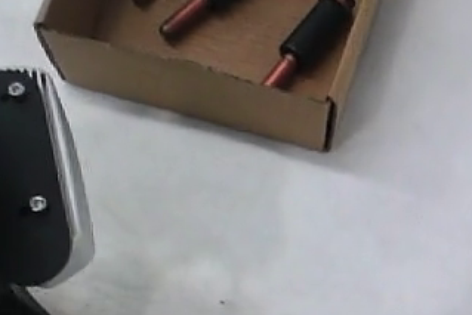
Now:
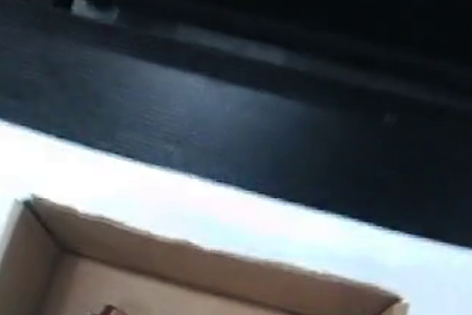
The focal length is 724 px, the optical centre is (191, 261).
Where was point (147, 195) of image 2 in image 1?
out of view
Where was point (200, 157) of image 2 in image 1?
out of view
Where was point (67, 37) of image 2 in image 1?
out of view
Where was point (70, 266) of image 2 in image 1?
out of view
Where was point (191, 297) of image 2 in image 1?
out of view
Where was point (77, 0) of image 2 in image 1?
out of view
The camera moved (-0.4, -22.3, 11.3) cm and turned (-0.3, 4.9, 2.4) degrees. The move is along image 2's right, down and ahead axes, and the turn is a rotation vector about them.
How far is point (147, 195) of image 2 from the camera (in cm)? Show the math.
Same point in image 1: out of view, so can't triangulate
Depth ≈ 31.2 cm
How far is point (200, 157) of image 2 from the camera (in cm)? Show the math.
Same point in image 1: out of view, so can't triangulate
Depth ≈ 31.8 cm
